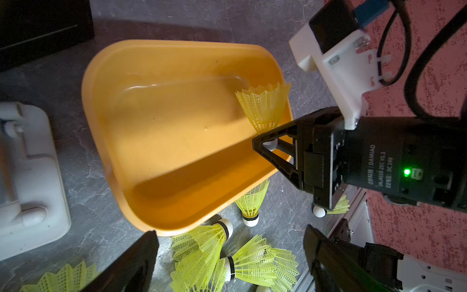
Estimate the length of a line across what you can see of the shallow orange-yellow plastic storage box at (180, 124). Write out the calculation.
Real size ≈ 17.0 cm
Edge pixels: (176, 234), (184, 41)
Size in the image = √((184 − 176)² + (234 − 41)²) = 193 px
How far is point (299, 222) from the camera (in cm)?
36.8
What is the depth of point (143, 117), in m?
0.192
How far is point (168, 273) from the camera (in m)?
0.203
